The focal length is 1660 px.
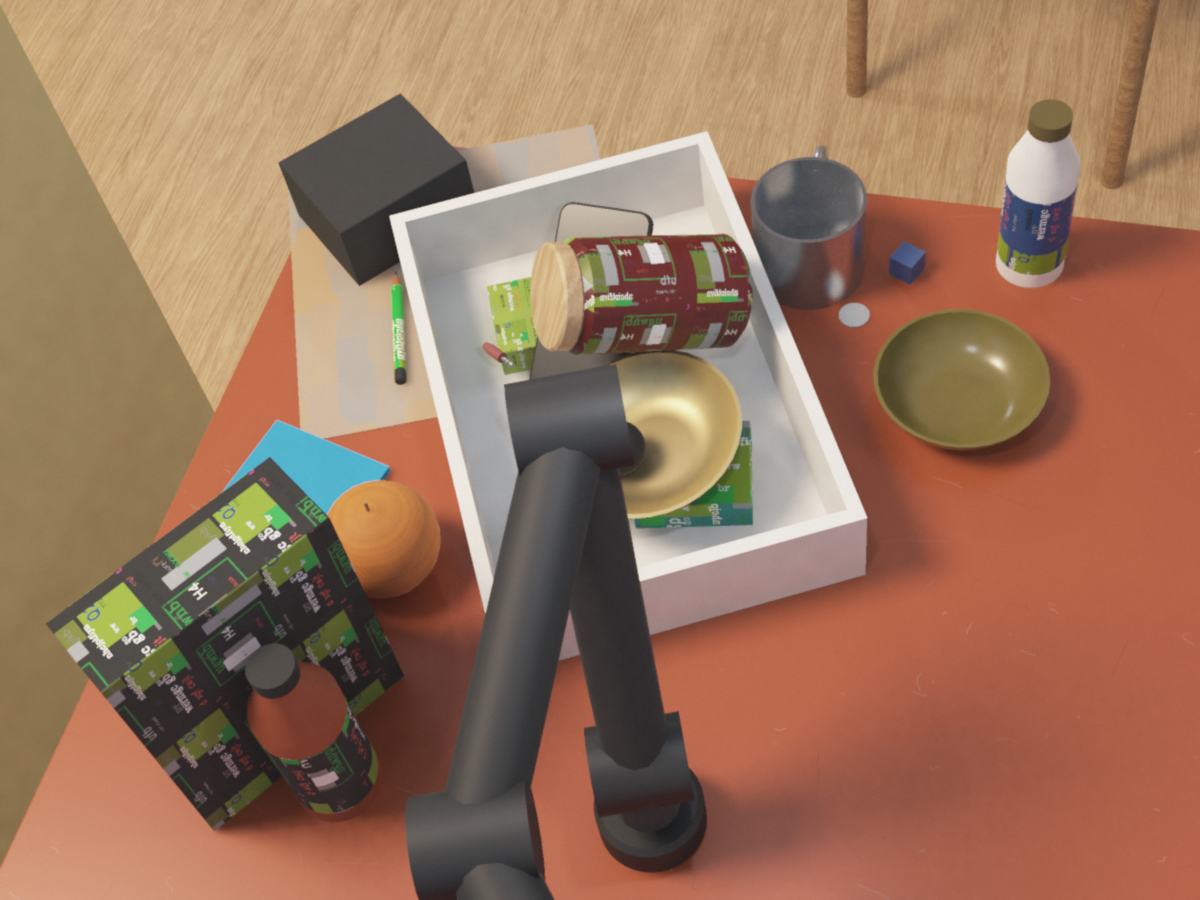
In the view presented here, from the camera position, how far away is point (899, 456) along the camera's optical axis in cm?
121.7

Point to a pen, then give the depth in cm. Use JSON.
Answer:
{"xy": [398, 332], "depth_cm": 132.6}

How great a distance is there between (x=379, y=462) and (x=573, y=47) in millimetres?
1358

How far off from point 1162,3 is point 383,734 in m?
1.769

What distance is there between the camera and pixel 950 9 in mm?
2421

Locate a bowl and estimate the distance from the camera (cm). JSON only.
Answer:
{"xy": [961, 379], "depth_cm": 124.4}

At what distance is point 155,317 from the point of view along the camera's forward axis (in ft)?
5.948

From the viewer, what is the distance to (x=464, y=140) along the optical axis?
2385mm

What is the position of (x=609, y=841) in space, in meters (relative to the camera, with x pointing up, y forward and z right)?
(-0.245, 1.044, 0.006)

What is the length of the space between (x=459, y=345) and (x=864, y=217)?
1.085 feet

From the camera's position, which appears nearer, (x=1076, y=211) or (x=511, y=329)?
(x=511, y=329)

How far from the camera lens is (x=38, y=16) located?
2655mm

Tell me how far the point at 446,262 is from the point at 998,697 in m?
0.560

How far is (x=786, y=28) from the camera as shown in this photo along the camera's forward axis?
96.00 inches

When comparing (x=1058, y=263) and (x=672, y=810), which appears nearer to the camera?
(x=672, y=810)

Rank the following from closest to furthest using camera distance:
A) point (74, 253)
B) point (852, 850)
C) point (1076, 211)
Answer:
point (852, 850) < point (74, 253) < point (1076, 211)

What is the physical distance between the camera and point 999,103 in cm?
230.4

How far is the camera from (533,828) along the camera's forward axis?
0.802 metres

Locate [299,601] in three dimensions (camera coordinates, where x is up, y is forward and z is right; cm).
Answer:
(-9.3, 102.1, -18.4)
